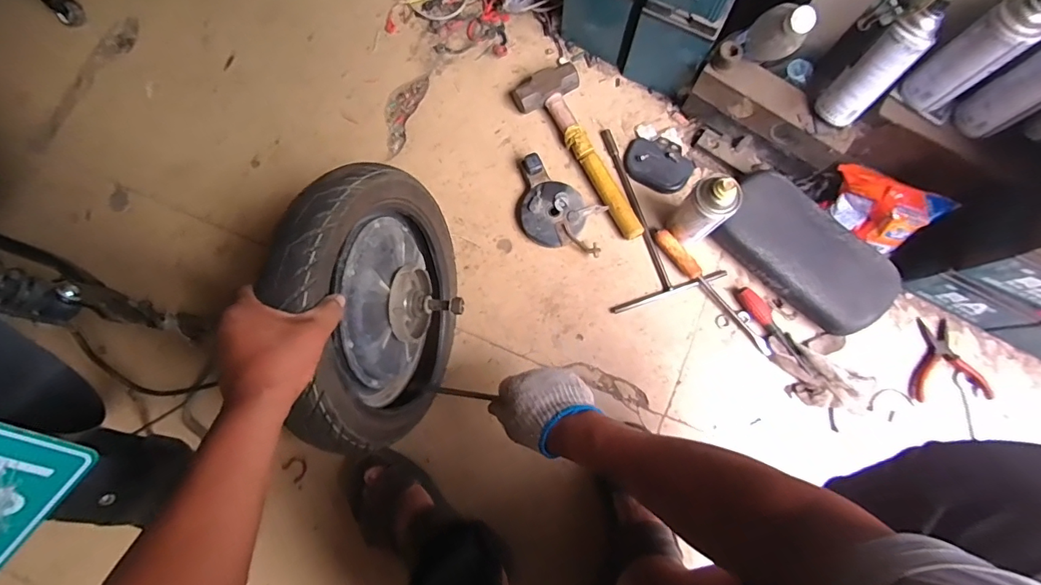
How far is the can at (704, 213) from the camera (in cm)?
70.2
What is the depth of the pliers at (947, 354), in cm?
74.3
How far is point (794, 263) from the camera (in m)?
0.72
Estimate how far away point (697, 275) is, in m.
0.74
